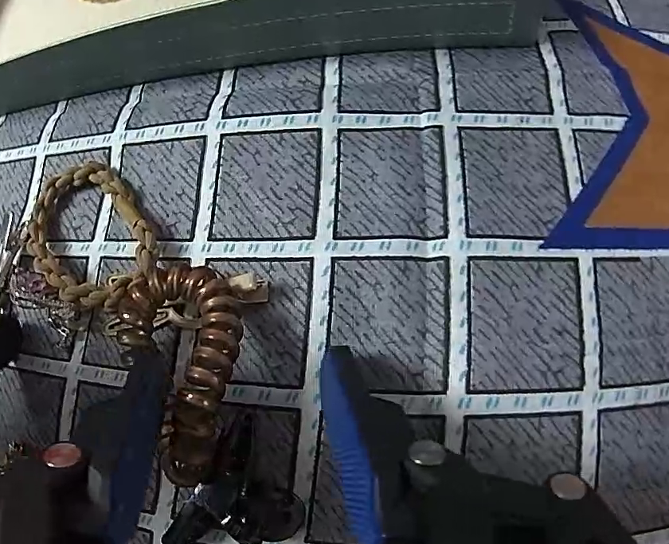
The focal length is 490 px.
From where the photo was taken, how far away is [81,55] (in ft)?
0.50

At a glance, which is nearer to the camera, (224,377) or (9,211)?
(224,377)

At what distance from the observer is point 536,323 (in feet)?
0.42

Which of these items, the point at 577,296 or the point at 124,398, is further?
the point at 577,296

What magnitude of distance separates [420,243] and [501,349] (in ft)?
0.12

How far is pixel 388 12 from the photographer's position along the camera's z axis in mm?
140

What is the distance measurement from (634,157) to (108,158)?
18.5 cm

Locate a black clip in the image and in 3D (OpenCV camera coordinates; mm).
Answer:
(230, 500), at (-23, 57, 110)

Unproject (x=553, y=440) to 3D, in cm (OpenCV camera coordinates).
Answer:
(6.0, 4.5, 11.8)

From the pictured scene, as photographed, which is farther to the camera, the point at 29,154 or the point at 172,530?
the point at 29,154

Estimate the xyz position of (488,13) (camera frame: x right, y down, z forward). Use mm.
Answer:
(54, -81, 138)

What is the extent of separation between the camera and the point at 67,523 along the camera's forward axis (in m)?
0.06

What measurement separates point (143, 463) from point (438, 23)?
15.1 centimetres

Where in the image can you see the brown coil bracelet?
(202,373)

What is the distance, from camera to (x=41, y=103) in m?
0.18

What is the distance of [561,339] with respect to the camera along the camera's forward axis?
0.12 meters

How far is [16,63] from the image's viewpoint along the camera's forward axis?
0.15 metres

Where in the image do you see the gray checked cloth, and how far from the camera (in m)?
(413, 333), 0.132 m

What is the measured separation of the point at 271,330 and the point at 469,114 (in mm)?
92

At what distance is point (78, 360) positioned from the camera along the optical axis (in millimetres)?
143
